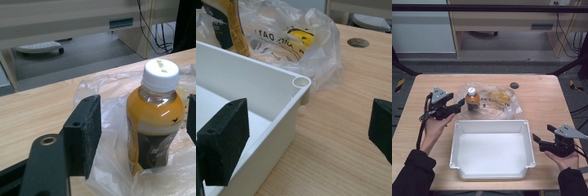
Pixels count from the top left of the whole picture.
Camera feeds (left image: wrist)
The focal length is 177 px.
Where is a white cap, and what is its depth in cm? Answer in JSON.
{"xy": [160, 74], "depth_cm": 14.1}
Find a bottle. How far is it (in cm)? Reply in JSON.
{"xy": [155, 118], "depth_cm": 15.5}
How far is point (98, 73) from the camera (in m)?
0.45
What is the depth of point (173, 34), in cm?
184.5
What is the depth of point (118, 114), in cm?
25.4
